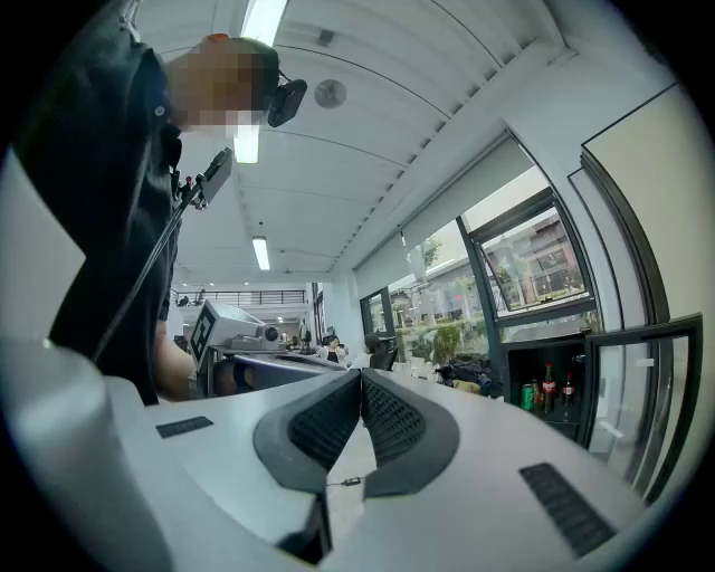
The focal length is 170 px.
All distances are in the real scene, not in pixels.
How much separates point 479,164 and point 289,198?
2.15 metres

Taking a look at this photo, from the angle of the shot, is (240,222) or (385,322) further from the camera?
(385,322)

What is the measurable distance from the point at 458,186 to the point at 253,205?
2437 mm

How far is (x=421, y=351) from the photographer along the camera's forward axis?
2.17 metres

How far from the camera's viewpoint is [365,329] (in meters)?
3.45

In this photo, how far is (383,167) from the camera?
1674 millimetres

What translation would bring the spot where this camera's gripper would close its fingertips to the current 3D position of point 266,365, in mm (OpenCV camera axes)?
(-74, 17, 21)

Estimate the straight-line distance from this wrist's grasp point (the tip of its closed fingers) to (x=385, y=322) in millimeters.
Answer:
2810

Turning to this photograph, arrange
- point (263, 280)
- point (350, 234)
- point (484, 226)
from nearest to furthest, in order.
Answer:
point (484, 226)
point (350, 234)
point (263, 280)

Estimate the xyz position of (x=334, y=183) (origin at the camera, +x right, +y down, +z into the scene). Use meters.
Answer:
(-0.296, -1.214, 1.821)

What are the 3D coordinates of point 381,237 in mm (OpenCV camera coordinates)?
(352, -770, 2624)

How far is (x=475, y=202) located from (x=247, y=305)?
5.23 m

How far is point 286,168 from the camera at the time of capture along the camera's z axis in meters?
1.49

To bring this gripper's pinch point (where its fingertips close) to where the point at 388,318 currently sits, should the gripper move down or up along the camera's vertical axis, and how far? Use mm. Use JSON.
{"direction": "down", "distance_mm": 508}

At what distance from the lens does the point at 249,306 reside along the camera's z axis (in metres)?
4.16

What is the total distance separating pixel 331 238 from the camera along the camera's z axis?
2.99m

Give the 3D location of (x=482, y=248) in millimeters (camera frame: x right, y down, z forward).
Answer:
(1195, -361, 1415)

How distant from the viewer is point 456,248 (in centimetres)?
165.6

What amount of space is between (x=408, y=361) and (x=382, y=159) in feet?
8.84

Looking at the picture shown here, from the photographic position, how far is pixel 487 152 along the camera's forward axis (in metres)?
1.10

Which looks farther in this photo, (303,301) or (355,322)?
(303,301)

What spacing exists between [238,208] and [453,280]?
2664 millimetres

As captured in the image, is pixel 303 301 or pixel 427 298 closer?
pixel 427 298

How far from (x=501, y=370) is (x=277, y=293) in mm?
4811

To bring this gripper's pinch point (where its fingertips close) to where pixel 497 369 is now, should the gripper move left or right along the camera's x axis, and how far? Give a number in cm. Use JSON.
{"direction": "right", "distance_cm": 123.9}

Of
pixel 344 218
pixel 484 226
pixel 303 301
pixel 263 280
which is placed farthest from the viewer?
pixel 303 301

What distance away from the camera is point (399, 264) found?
7.864 feet
